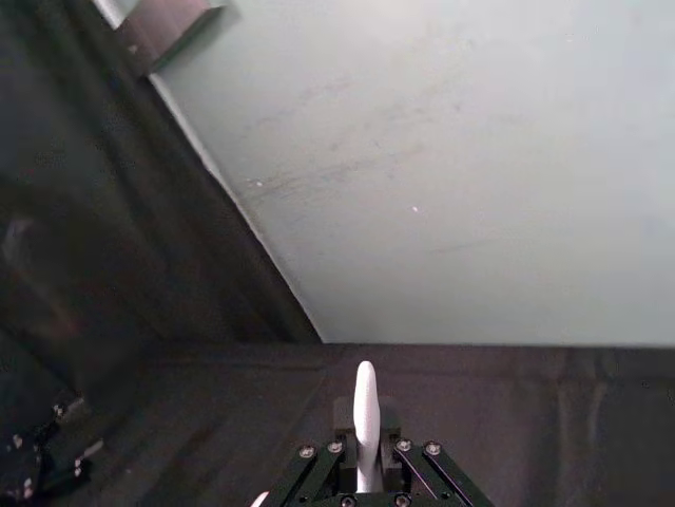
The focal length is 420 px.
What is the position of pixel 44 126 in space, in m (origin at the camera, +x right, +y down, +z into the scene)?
(-0.558, -0.245, 0.786)

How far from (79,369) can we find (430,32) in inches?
35.43

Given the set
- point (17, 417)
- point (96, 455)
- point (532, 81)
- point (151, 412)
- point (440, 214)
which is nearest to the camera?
point (96, 455)

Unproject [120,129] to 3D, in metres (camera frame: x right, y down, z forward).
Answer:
(-0.444, -0.257, 0.848)

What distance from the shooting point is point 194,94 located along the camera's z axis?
2.775 feet

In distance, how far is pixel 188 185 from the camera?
909mm

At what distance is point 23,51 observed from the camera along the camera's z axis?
2.489ft

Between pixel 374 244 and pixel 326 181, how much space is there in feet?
0.519

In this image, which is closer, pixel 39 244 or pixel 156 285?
pixel 39 244

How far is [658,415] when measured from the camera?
287 mm

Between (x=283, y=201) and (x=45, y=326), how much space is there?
1.743 feet

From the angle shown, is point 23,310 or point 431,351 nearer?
point 431,351

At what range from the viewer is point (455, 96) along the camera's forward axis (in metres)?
0.601

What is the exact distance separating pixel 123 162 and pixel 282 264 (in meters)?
0.412

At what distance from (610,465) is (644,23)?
46.8 centimetres

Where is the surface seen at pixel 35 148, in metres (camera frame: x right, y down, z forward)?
(-0.573, -0.202, 0.782)

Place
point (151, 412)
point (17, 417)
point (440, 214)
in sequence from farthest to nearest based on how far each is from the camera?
1. point (17, 417)
2. point (440, 214)
3. point (151, 412)

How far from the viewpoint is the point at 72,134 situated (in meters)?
0.811

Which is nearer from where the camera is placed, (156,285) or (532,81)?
(532,81)

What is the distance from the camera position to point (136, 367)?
0.841 metres

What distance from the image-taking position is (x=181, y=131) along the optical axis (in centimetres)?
89.6

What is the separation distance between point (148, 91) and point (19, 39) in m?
0.221

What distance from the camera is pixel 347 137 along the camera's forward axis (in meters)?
0.728
